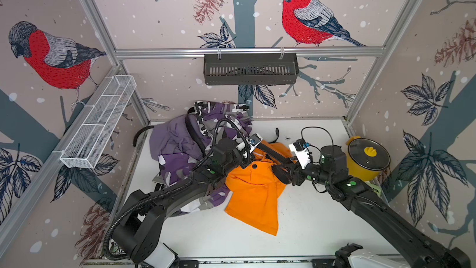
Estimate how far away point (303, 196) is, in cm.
93.6
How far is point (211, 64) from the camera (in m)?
0.958
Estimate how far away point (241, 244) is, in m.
0.806
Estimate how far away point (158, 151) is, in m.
1.034
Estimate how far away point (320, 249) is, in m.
0.801
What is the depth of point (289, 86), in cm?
112.8
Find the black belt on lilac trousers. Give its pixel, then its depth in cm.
(135, 137), 116.3 cm
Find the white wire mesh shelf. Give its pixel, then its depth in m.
(111, 97), 0.891 m
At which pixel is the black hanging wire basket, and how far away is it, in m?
(220, 69), 0.958 m
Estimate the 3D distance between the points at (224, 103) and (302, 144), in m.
0.636
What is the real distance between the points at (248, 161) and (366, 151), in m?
0.549
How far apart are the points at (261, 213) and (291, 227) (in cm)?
13.0
